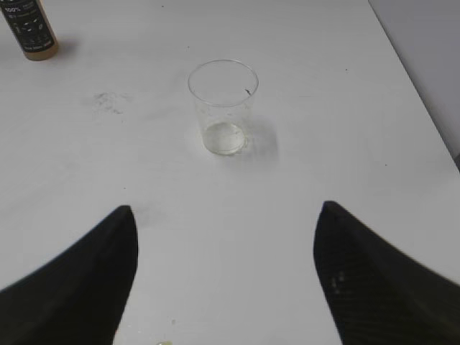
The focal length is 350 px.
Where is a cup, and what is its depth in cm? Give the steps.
Position in the image: (223, 85)
Endpoints: (217, 60), (240, 150)
Apparent span = √((240 − 217)² + (150 − 60)²) = 93 px
Physical span ≈ 10.8 cm
Distance from the camera = focal length × physical span / apparent span = 350 × 10.8 / 93 = 40.6 cm
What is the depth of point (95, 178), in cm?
39.1
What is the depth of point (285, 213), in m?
0.370
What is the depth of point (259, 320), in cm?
30.5
